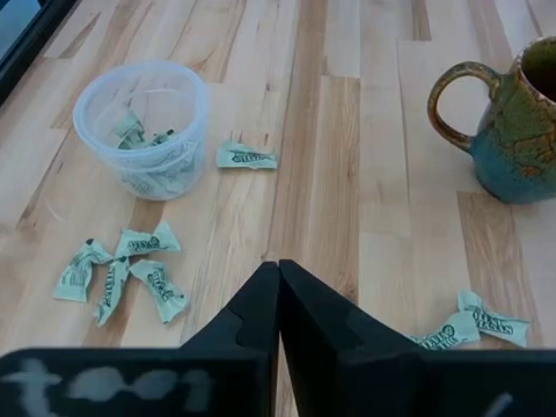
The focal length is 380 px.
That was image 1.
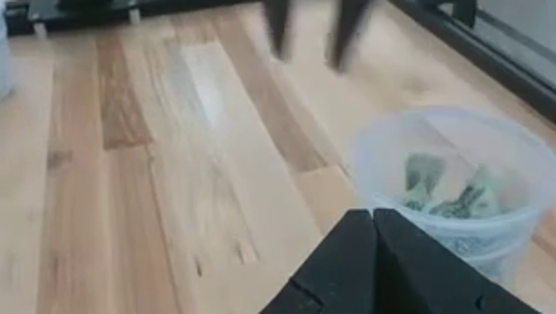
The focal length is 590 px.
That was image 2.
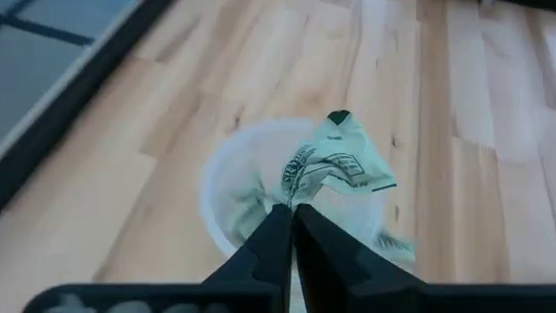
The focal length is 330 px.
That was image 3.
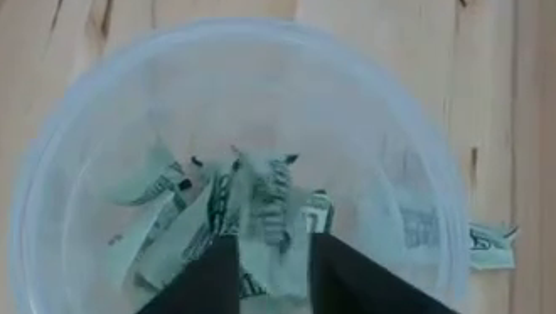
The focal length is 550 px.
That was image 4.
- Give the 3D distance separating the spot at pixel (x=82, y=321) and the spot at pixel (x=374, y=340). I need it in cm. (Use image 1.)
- About 27.8 cm.
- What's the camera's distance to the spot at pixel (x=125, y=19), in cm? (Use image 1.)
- Around 49.2 cm.
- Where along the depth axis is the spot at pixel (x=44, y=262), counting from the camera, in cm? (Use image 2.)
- Somewhere near 38.4 cm.
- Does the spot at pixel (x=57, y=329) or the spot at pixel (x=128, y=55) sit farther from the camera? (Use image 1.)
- The farther one is the spot at pixel (x=128, y=55).
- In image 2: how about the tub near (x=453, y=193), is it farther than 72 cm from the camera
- no
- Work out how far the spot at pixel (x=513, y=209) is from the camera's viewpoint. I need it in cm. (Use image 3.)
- The spot at pixel (x=513, y=209) sits about 29.7 cm away.
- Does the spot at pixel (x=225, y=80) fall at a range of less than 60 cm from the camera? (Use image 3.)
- yes
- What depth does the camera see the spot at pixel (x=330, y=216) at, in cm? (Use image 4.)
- Roughly 20.8 cm.
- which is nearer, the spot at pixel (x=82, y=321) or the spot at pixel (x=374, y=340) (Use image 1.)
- The spot at pixel (x=374, y=340) is closest.
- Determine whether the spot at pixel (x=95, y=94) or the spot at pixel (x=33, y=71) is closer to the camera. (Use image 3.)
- the spot at pixel (x=95, y=94)
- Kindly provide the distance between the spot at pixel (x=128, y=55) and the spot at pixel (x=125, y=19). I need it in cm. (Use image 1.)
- Close to 8.4 cm.
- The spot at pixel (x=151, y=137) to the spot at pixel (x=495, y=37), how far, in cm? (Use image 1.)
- 43.3 cm or so.
